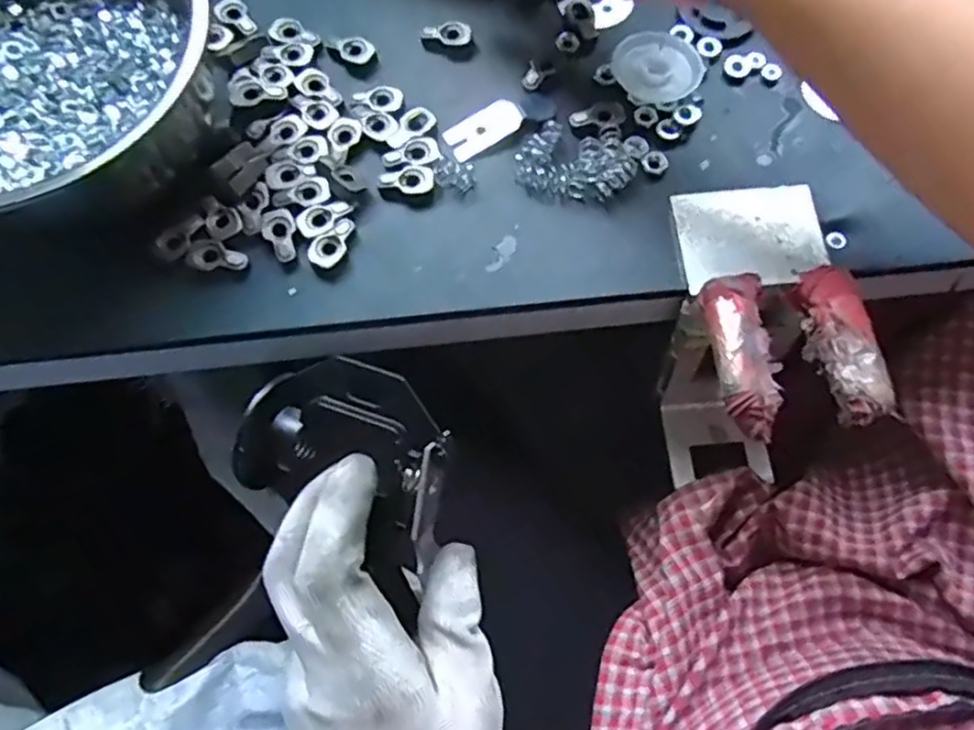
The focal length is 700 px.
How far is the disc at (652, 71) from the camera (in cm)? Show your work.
Edge pixels: (610, 71), (706, 71)
Real span ≈ 5.4 cm
Span in pixels = 706 - 610 = 96 px
Depth = focal length * real span / span in pixels = 700 * 5.4 / 96 = 39.4 cm
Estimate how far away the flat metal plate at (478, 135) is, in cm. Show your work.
Edge pixels: (450, 151), (520, 108)
Real span ≈ 4.5 cm
Span in pixels = sqrt((520 - 450)^2 + (151 - 108)^2) = 82 px
Depth = focal length * real span / span in pixels = 700 * 4.5 / 82 = 38.4 cm
